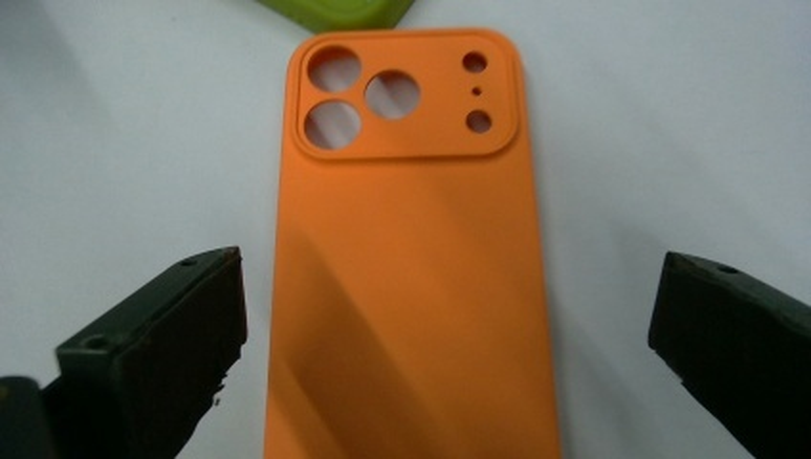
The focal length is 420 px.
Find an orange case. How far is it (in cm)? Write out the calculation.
Position in the image: (412, 266)
Endpoints: (276, 243), (540, 243)
Apparent size = 540 − 276 = 264 px
Physical size ≈ 7.3 cm
Depth = focal length × physical size / apparent size = 420 × 7.3 / 264 = 11.6 cm
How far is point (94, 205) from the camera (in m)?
0.135
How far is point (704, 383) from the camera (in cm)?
7.4
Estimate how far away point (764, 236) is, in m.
0.124
